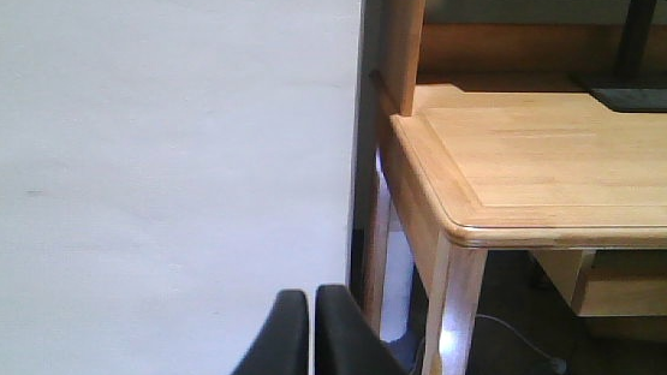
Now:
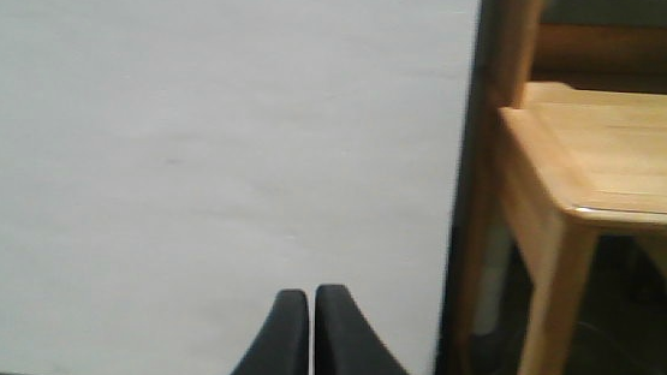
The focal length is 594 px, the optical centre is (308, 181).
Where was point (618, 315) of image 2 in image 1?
[521, 306]
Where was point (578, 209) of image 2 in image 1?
[465, 229]
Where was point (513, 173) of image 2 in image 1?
[405, 185]
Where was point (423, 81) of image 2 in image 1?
[309, 89]
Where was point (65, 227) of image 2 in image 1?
out of view
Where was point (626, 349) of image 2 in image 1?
[530, 339]
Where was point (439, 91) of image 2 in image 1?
[326, 100]
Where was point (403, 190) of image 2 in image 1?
[296, 205]
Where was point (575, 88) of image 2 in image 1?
[463, 90]
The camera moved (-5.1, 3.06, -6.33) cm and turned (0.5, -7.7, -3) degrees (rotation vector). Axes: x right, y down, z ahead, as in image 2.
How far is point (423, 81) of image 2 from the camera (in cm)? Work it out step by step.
Same point in image 1: (309, 89)
Lens distortion: small
With the camera's turn undone = (309, 89) rotated by (-0.5, 7.7, 3) degrees = (394, 96)
Parallax in x = 394 − 423 = -29 px
Pixels from centre = 394 − 308 = 86 px
Depth = (focal length × move right − pixels from centre × move ahead) ÷ parallax = (594 × (-5.1) − 86 × (-6.33)) ÷ (-29) = (-3029.4 − (-544.38)) ÷ (-29) = -2485.02 ÷ (-29) = 85.7 cm
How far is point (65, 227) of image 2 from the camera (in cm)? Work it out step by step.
Same point in image 1: out of view, so can't triangulate
Depth ≈ 102.7 cm
